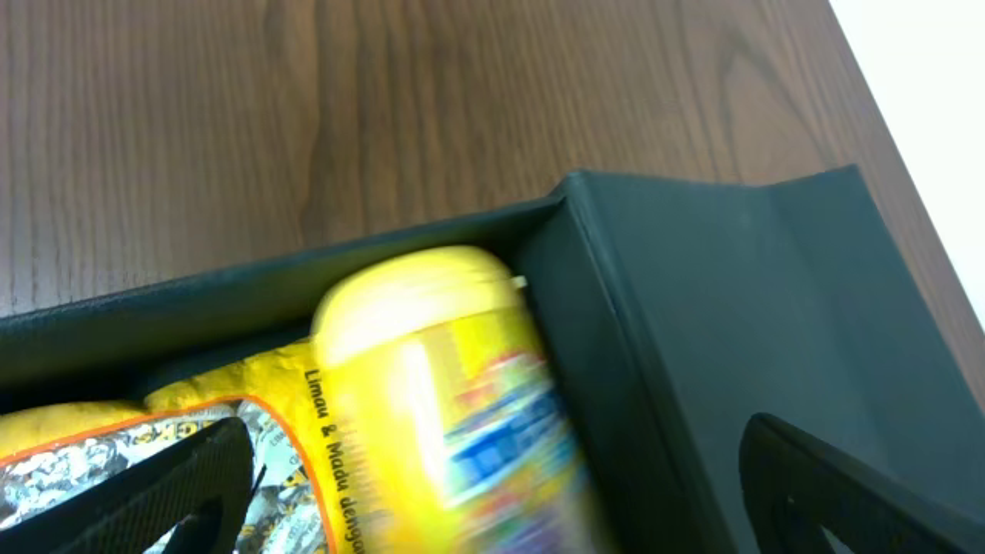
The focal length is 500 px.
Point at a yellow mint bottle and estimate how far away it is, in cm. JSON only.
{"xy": [453, 477], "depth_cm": 11.2}
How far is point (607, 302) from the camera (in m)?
0.125
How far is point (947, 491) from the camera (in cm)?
24.3
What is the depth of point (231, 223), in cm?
17.7
